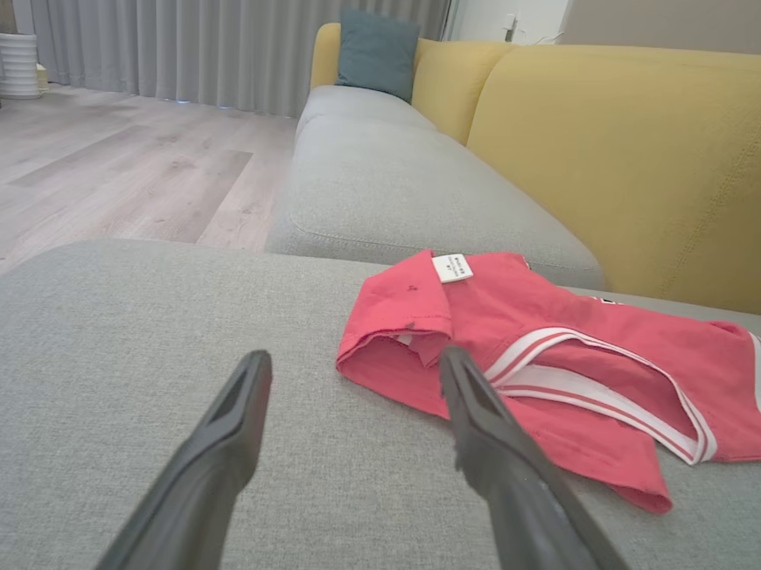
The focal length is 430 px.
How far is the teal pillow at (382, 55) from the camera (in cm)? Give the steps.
Real size ≈ 43.1 cm
Opposite edges: (341, 47), (413, 62)
Size in pixels = √((413 - 341)² + (62 - 47)²) = 74 px
Depth = focal length · real size / size in pixels = 430 · 43.1 / 74 = 250.4 cm
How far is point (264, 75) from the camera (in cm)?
334.6
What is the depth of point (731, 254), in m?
0.62
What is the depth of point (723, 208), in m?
0.59
